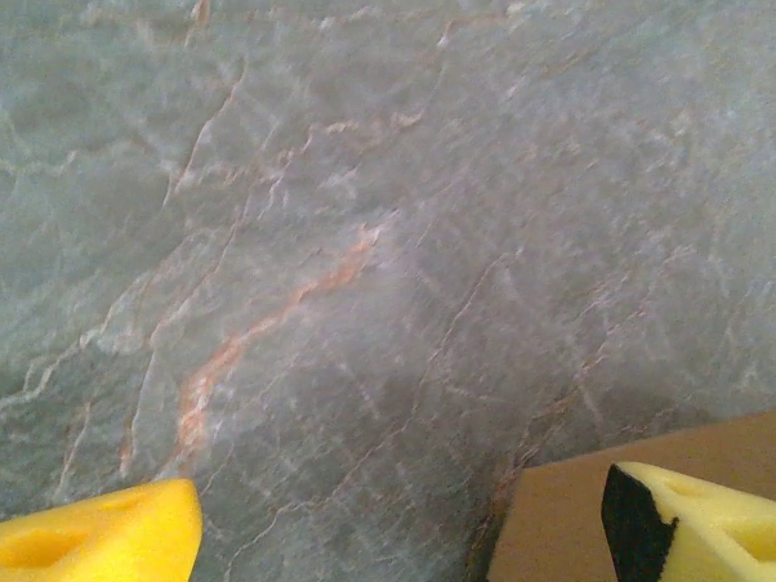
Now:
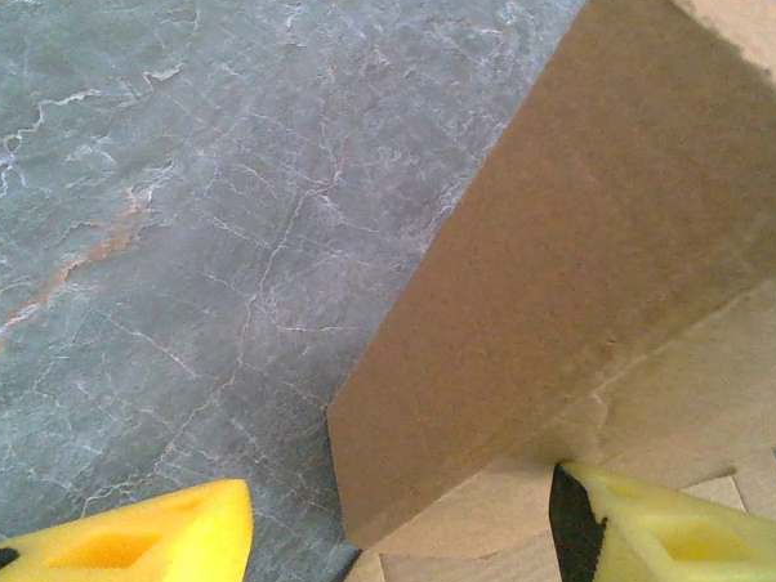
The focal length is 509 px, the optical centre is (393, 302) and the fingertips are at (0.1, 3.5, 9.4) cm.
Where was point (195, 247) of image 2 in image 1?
[401, 294]
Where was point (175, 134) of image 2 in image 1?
[406, 181]
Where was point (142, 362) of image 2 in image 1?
[342, 395]
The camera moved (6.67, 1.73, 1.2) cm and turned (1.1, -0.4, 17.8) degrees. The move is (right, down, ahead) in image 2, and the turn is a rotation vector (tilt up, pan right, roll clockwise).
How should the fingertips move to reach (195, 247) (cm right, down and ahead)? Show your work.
Same point in image 1: (401, 294)
Lens distortion: small
Corrected for the turn = (401, 294) rotated by (-1.1, 0.4, -17.8) degrees = (403, 301)
Disparity in x = 403 − 195 = 208 px
Pixels from centre = 403 − 393 = 10 px
Depth = (focal length × move right − pixels from centre × move ahead) ÷ disparity = (509 × 6.67 − 10 × 1.2) ÷ 208 = (3395.03 − 12) ÷ 208 = 3383.03 ÷ 208 = 16.3 cm
Right of the camera = (x − centre x) × depth ÷ focal length = (195 − 393) × 16.3 ÷ 509 = -6.3 cm
Down from the camera = (y − centre y) × depth ÷ focal length = (247 − 302) × 16.3 ÷ 509 = -1.8 cm
Offset = (right, down, depth) − fingertips = (-6.3, -1.8, 16.3) − (0.1, 3.5, 9.4) = (-6.4, -5.3, 6.9) cm
Is that point where the fingertips would close? no
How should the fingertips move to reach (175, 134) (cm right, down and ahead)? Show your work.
Same point in image 1: (406, 181)
Lens distortion: small
Corrected for the turn = (406, 181) rotated by (-1.1, 0.4, -17.8) degrees = (373, 192)
Disparity in x = 373 − 175 = 198 px
Pixels from centre = 373 − 393 = -20 px
Depth = (focal length × move right − pixels from centre × move ahead) ÷ disparity = (509 × 6.67 − (-20) × 1.2) ÷ 198 = (3395.03 − (-24)) ÷ 198 = 3419.03 ÷ 198 = 17.3 cm
Right of the camera = (x − centre x) × depth ÷ focal length = (175 − 393) × 17.3 ÷ 509 = -7.4 cm
Down from the camera = (y − centre y) × depth ÷ focal length = (134 − 302) × 17.3 ÷ 509 = -5.7 cm
Offset = (right, down, depth) − fingertips = (-7.4, -5.7, 17.3) − (0.1, 3.5, 9.4) = (-7.5, -9.2, 7.9) cm
Is that point where the fingertips would close? no
